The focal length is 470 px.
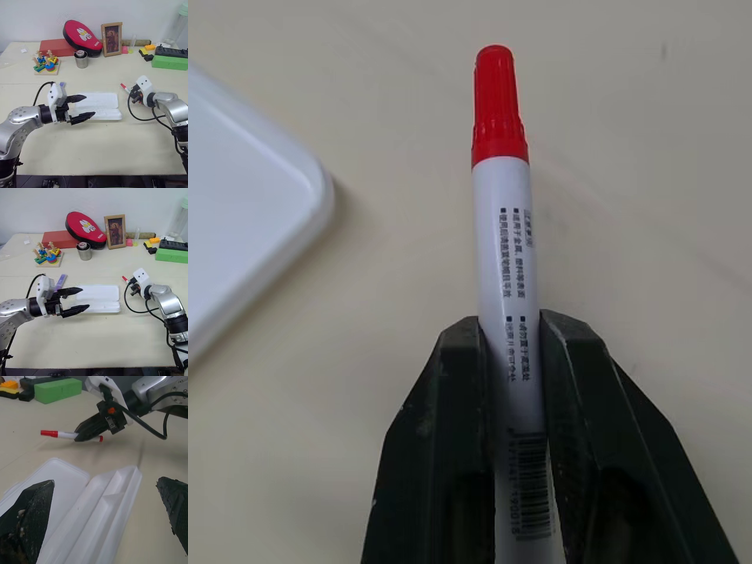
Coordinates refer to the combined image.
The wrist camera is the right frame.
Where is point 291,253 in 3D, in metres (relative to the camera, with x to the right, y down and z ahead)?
(-0.057, -0.009, 0.145)

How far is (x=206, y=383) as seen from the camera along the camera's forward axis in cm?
13.6

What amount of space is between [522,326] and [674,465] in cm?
3.5

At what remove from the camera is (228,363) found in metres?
0.138

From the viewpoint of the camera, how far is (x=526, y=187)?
0.316ft

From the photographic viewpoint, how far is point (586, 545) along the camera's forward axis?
6.4 cm

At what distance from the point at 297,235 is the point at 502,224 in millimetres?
81

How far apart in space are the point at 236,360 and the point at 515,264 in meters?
0.097

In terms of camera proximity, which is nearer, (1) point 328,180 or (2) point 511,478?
(2) point 511,478

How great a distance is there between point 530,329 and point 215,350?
0.339 feet

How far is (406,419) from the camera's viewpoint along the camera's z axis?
0.067 metres

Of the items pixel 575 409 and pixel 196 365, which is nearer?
pixel 575 409

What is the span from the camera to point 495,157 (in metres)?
0.096

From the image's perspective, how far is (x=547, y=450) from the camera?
82 millimetres

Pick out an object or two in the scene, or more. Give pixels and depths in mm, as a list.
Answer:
- slim white red-capped marker (503, 224): 92 mm

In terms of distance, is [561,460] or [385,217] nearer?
[561,460]

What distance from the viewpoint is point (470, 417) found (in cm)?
6.5

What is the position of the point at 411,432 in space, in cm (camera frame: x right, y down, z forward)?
(-0.8, 2.1, 6.4)
